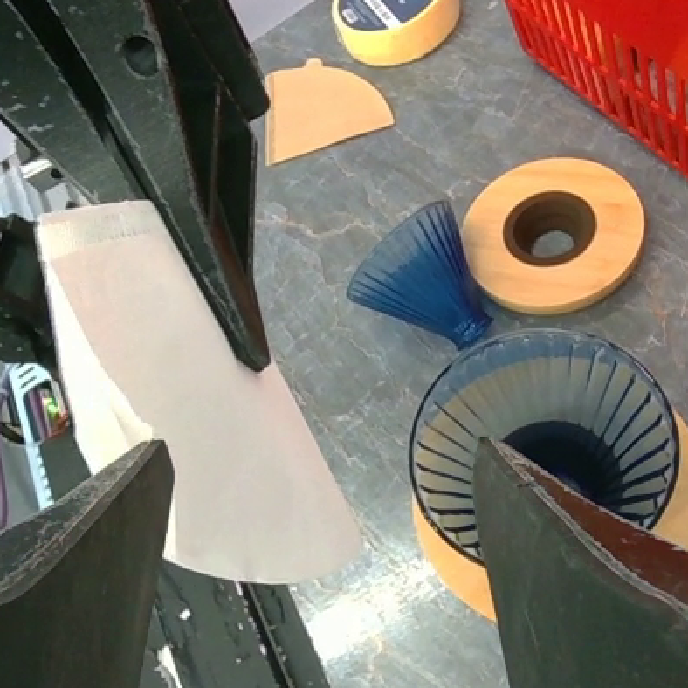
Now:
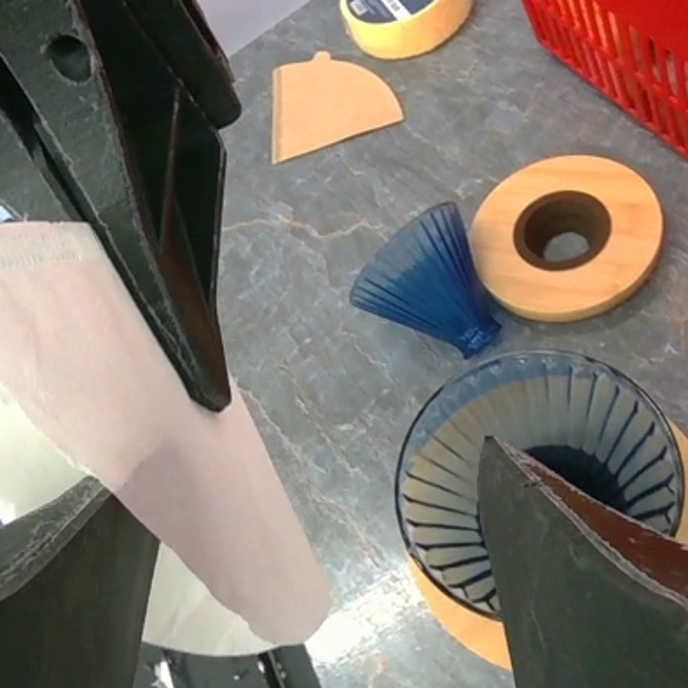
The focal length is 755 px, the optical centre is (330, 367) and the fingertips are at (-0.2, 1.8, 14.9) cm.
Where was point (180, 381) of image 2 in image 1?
[228, 343]
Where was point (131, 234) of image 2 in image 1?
[189, 211]
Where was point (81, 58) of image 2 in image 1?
[148, 55]
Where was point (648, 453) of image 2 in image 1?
[643, 422]
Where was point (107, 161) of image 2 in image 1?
[169, 146]
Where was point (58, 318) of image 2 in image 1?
[132, 288]
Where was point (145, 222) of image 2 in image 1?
[200, 201]
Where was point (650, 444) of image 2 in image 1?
[645, 414]
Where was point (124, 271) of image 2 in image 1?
[182, 244]
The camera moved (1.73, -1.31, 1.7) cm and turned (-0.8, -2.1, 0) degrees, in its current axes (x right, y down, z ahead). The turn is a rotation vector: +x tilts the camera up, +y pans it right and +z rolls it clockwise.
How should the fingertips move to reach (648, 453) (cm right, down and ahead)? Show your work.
Match in image 1: (643, 422)
Lens distortion: small
Without the rotation = (643, 422) rotated by (0.8, 2.1, 0) degrees = (676, 412)
Parallax in y = 412 - 453 = -41 px
Pixels from centre = 412 - 367 = 45 px
Depth = (focal length × move down - pixels from centre × move ahead) / parallax = (755 × (-1.31) - 45 × 1.7) / (-41) = (-989.05 - 76.5) / (-41) = -1065.55 / (-41) = 26.0 cm
Right of the camera = (x - centre x) × depth / focal length = (648 - 330) × 26.0 / 755 = 11.0 cm
Down from the camera = (y - centre y) × depth / focal length = (453 - 367) × 26.0 / 755 = 3.0 cm
Offset = (right, down, depth) - fingertips = (11.0, 3.0, 26.0) - (-0.2, 1.8, 14.9) = (11.2, 1.2, 11.1) cm
Between the fingers? no
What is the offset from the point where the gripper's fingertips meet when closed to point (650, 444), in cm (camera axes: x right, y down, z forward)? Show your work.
Match in image 1: (645, 414)
Lens distortion: small
Without the rotation = (645, 414) rotated by (0.8, 2.1, 0) degrees = (678, 404)
Parallax in y = 404 - 444 = -40 px
Pixels from centre = 404 - 367 = 37 px
Depth = (focal length × move down - pixels from centre × move ahead) / parallax = (755 × (-1.31) - 37 × 1.7) / (-40) = (-989.05 - 62.9) / (-40) = -1051.95 / (-40) = 26.3 cm
Right of the camera = (x - centre x) × depth / focal length = (650 - 330) × 26.3 / 755 = 11.1 cm
Down from the camera = (y - centre y) × depth / focal length = (444 - 367) × 26.3 / 755 = 2.7 cm
Offset = (right, down, depth) - fingertips = (11.1, 2.7, 26.3) - (-0.2, 1.8, 14.9) = (11.3, 0.9, 11.4) cm
Between the fingers? no
